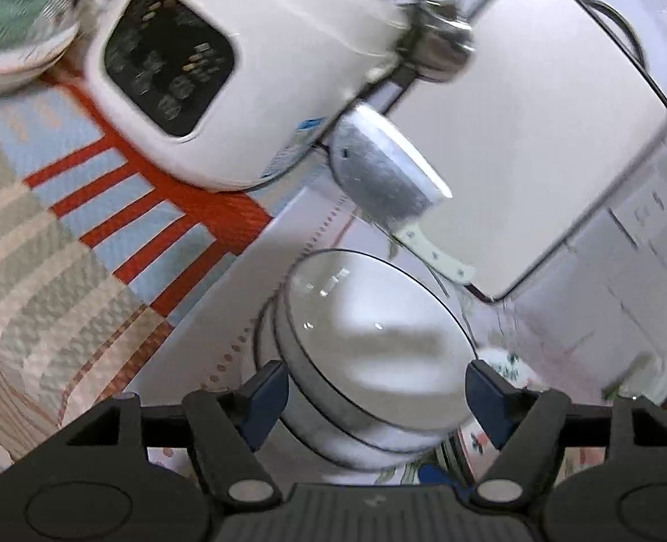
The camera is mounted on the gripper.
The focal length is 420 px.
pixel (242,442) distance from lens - 78 mm.
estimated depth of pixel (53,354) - 190 mm.
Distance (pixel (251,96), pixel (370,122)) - 225 mm.
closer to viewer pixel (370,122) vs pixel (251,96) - Pixel (251,96).
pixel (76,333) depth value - 207 mm.
